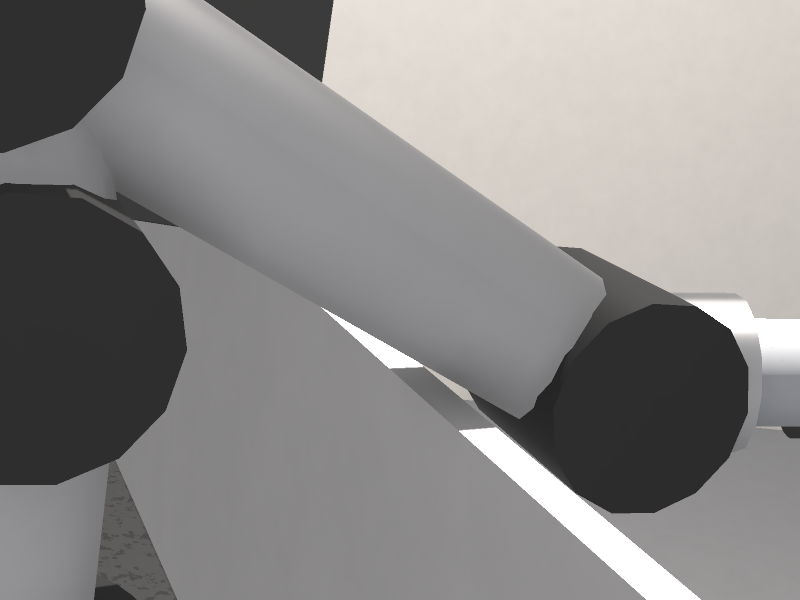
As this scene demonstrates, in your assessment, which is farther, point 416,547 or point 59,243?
point 416,547

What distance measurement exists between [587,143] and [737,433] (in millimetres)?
3459

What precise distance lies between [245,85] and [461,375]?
0.578 ft

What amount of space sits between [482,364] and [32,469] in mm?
207

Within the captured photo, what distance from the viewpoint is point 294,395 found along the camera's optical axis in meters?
0.76

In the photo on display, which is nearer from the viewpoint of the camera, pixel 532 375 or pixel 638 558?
pixel 638 558

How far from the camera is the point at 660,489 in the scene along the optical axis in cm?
61.5

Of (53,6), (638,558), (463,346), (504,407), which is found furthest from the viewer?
(504,407)

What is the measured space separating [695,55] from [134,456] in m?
3.19

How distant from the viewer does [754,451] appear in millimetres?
4109

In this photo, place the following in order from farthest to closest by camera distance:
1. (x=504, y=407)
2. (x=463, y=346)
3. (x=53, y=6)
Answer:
1. (x=504, y=407)
2. (x=463, y=346)
3. (x=53, y=6)

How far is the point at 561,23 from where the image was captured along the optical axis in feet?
12.81

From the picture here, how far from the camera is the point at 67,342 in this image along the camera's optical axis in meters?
0.44

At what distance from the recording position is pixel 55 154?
0.44 metres

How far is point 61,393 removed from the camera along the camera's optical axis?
0.45 metres

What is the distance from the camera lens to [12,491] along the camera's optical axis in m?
0.47

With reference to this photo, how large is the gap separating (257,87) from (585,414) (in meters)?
0.21

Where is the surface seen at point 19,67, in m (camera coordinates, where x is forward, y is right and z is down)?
(0.412, -0.119, -0.073)

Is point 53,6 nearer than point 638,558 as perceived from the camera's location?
Yes

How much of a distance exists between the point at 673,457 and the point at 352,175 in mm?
216

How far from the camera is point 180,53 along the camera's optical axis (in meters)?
0.46

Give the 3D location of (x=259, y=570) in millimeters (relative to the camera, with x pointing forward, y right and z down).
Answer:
(798, -85, 163)

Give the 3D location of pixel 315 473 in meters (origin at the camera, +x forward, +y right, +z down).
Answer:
(0.715, -0.046, 0.094)
